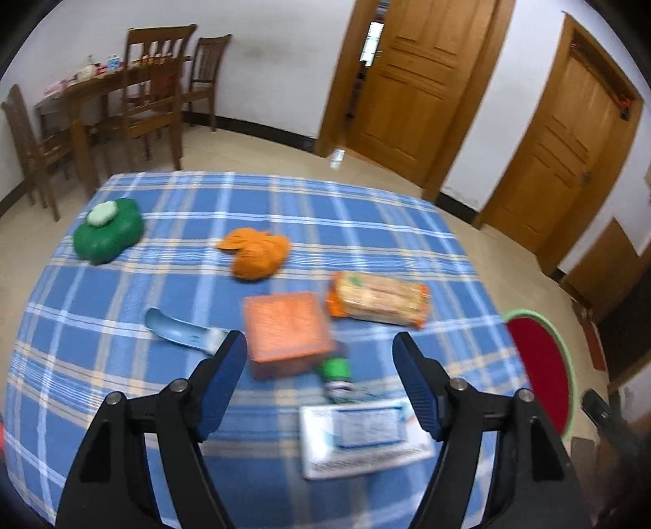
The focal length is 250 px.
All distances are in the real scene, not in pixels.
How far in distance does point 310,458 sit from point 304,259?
181 millimetres

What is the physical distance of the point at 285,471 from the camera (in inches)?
4.75

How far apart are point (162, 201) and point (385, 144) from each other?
77.04 inches

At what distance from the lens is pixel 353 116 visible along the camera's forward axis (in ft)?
6.42

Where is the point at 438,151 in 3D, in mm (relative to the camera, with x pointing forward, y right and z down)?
(1588, 867, -883)

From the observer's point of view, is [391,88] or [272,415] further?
[391,88]

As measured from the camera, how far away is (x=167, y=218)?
0.25 m

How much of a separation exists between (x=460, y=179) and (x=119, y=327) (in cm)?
188.5

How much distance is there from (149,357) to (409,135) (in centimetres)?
205.4

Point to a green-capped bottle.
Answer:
(336, 372)

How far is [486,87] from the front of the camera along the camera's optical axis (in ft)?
3.25

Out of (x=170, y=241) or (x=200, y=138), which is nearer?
(x=170, y=241)

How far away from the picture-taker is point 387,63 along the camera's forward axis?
1.41 metres

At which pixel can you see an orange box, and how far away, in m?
(287,330), 0.146 m

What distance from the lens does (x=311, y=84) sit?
1428 mm

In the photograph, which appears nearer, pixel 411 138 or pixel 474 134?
pixel 474 134

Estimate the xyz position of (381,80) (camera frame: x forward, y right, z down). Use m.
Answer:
(1.526, 0.469, -1.489)

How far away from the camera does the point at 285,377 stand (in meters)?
0.16

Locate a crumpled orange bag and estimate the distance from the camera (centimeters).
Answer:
[256,254], 20.9 centimeters

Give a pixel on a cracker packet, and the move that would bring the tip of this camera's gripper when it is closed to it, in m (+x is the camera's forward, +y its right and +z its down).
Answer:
[379,299], offset (0.078, 0.048, -0.009)

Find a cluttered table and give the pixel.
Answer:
(101, 83)

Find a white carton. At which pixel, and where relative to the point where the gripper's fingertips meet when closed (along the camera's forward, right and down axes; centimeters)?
(362, 436), offset (0.1, 2.6, 7.0)

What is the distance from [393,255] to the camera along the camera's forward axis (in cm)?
28.6
